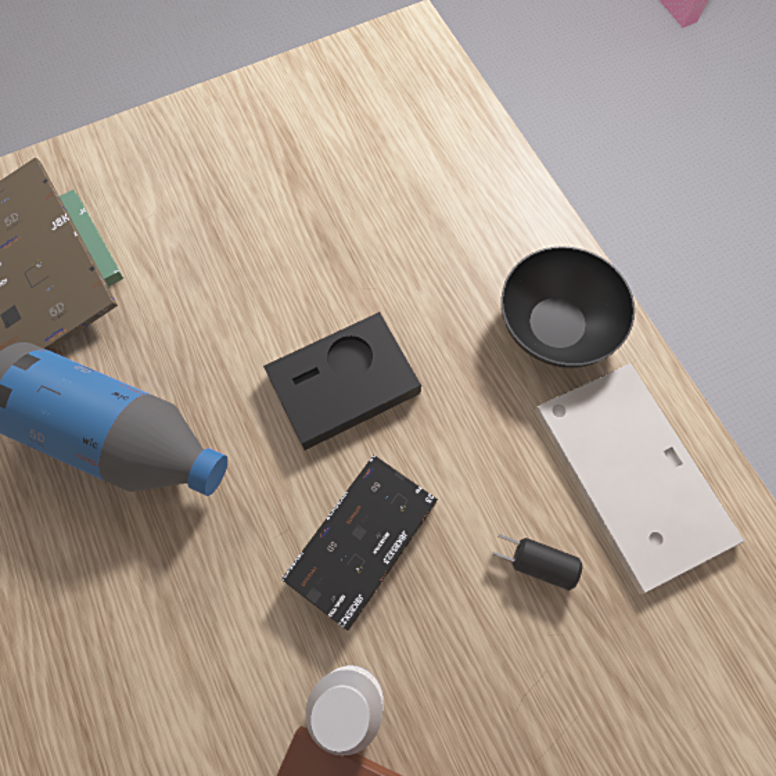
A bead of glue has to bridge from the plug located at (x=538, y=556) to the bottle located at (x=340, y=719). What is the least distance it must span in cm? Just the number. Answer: 11.2
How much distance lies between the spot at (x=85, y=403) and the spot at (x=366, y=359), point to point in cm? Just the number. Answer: 19.8
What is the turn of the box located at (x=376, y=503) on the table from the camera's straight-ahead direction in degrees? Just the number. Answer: 36
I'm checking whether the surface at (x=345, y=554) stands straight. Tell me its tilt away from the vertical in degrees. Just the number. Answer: 90
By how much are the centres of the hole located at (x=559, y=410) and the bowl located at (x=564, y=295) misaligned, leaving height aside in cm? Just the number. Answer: 7.6
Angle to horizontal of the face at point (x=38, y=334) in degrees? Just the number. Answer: 11
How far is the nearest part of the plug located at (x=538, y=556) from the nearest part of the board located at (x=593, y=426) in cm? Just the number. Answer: 2.8
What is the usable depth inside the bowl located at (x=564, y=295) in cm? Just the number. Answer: 3.2
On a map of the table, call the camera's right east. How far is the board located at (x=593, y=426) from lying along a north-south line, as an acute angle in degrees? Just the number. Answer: 24
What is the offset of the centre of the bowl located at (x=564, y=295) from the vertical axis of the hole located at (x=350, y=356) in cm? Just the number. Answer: 16.6
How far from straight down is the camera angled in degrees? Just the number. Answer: 20
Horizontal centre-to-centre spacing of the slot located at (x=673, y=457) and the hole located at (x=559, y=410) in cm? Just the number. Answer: 8.6
